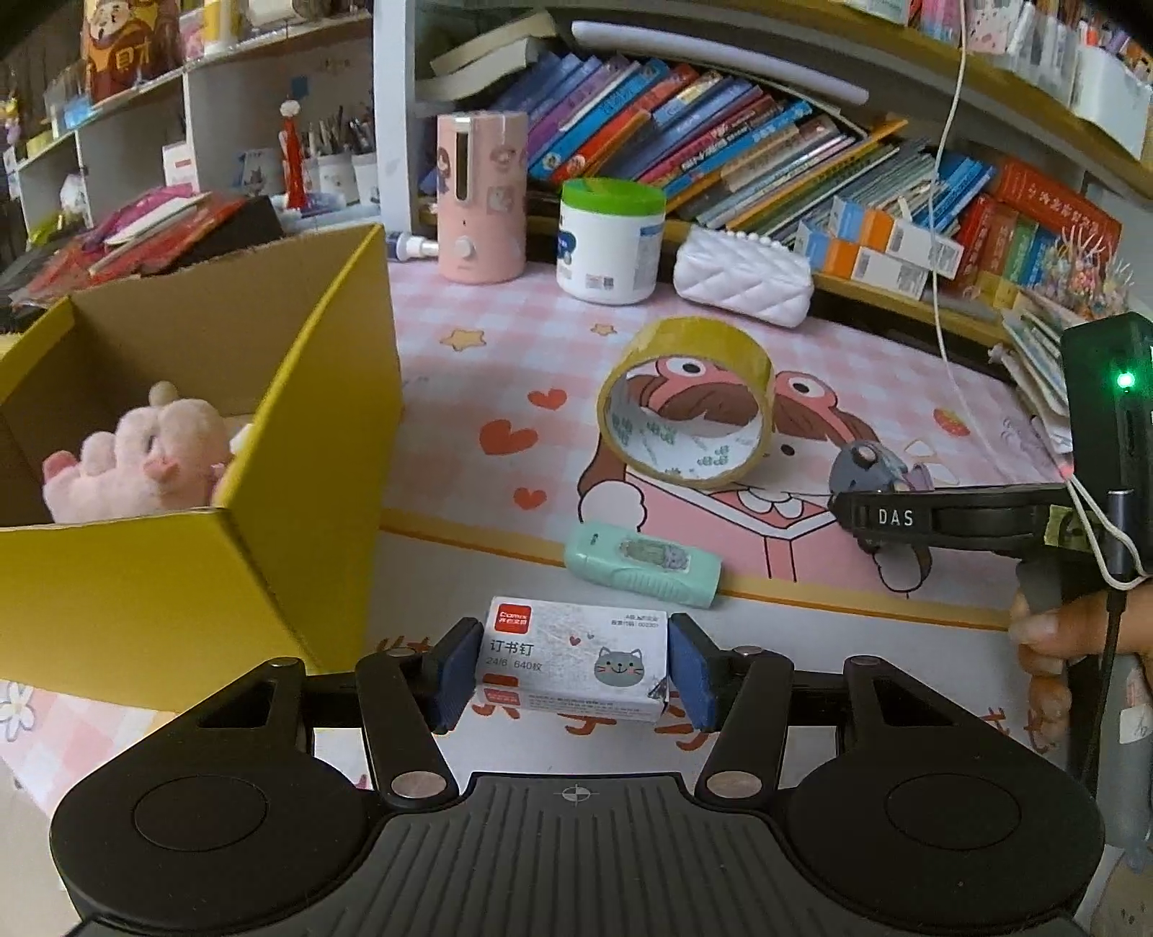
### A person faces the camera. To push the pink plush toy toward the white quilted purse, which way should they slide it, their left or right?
left

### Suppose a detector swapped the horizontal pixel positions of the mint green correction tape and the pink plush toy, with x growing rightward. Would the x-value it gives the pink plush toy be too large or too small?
too large

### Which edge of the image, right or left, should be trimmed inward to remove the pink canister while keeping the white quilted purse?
left

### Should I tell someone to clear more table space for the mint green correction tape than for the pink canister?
no

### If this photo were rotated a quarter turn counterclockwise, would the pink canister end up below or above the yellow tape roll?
below

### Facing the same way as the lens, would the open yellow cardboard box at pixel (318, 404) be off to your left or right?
left

